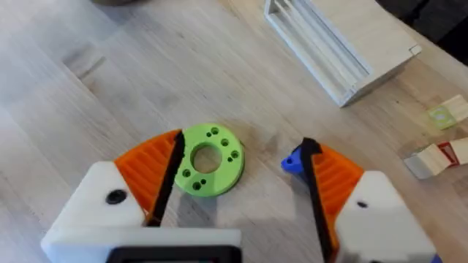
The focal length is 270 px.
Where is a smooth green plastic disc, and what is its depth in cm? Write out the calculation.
Pixel: (207, 134)
Endpoints: (205, 196), (217, 124)
Size in the image = √((217 - 205)² + (196 - 124)²) = 73 px
Actual size ≈ 8.6 cm
Distance from the camera = focal length × actual size / size in the image = 270 × 8.6 / 73 = 31.8 cm
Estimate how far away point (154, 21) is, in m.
0.399
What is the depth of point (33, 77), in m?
0.362
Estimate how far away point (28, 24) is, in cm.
39.0
